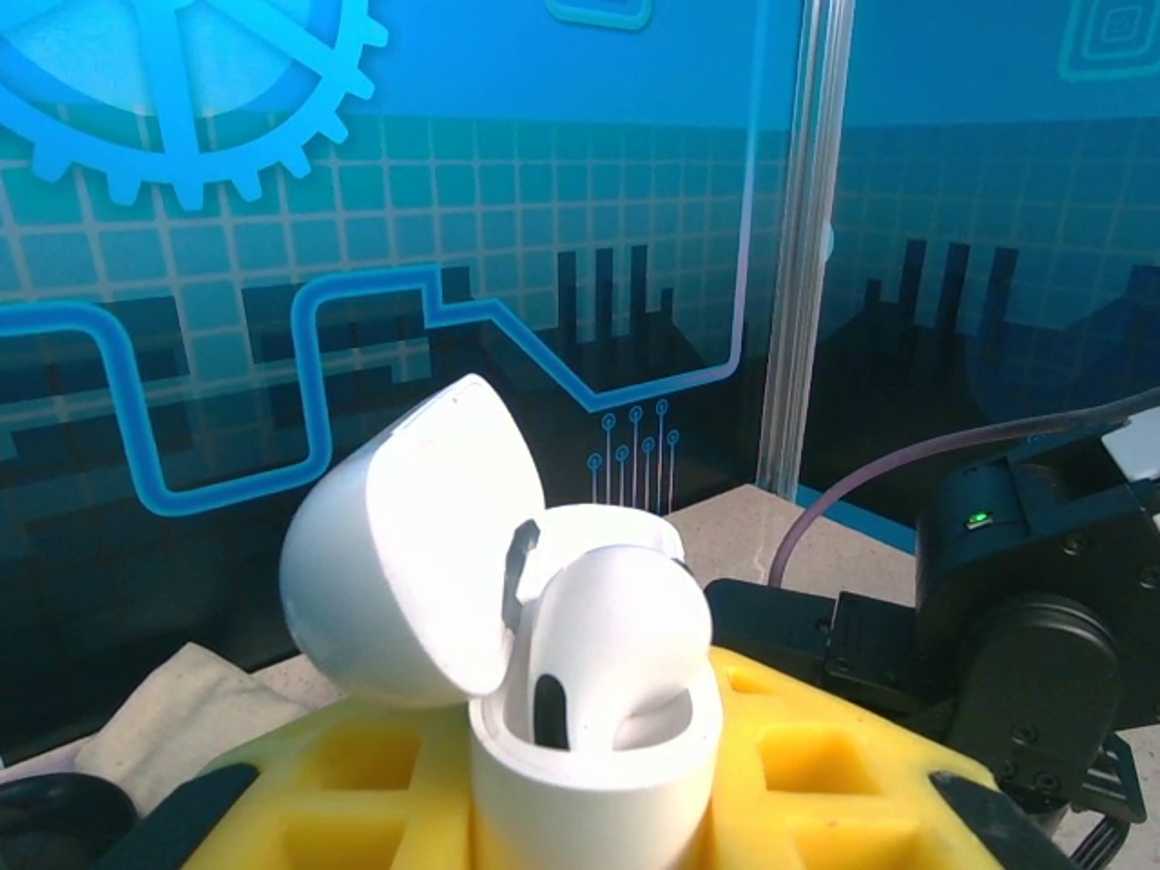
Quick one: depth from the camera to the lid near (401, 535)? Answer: about 0.050 m
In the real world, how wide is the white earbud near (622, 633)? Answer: about 0.015 m
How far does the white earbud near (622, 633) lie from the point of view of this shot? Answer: about 0.055 m
